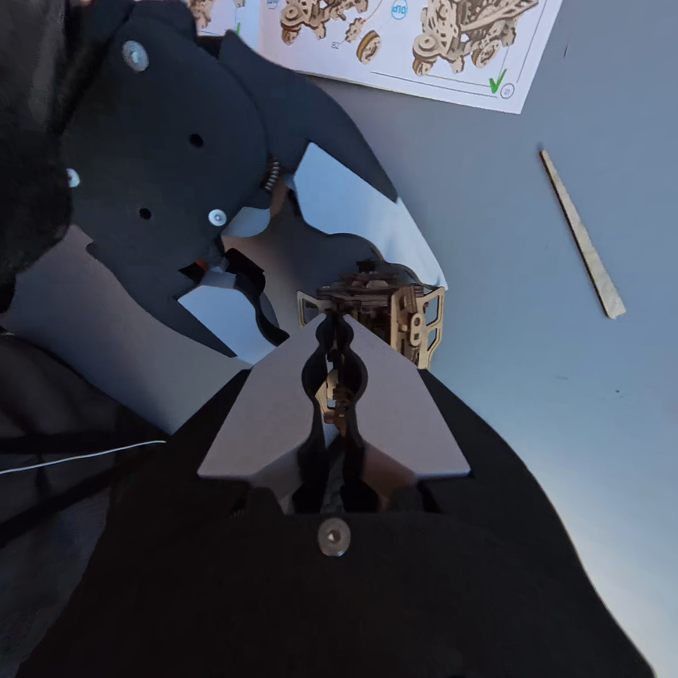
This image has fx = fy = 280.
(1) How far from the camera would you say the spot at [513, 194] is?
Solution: 6.4 inches.
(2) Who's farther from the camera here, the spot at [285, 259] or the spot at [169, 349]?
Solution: The spot at [169, 349].
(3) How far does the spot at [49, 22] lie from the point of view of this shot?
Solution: 1.6 inches.
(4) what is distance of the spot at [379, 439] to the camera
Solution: 2.8 inches.
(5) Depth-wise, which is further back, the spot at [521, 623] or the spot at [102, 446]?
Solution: The spot at [102, 446].
